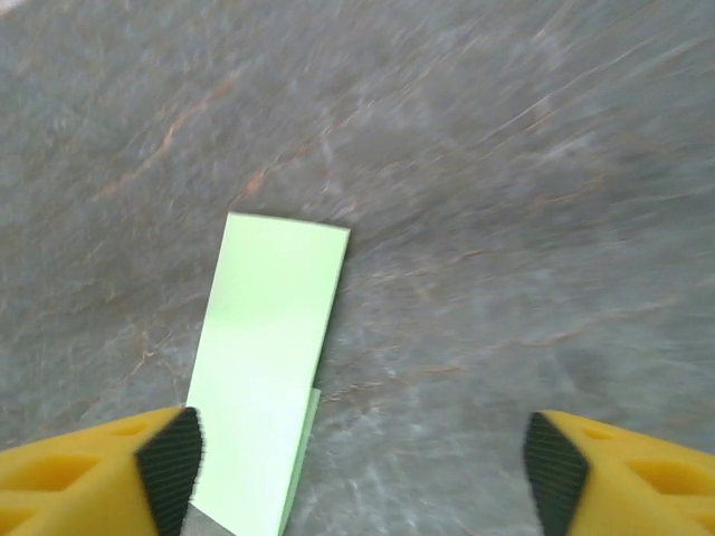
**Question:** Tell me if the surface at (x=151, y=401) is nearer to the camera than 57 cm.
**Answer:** yes

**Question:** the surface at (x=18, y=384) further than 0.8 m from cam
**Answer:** no

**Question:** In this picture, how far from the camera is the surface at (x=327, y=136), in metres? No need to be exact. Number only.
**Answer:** 0.30

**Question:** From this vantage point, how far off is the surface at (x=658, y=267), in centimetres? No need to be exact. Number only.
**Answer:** 20

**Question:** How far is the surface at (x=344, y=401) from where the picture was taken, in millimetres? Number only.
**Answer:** 252

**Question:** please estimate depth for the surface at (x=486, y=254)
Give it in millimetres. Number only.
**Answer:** 236

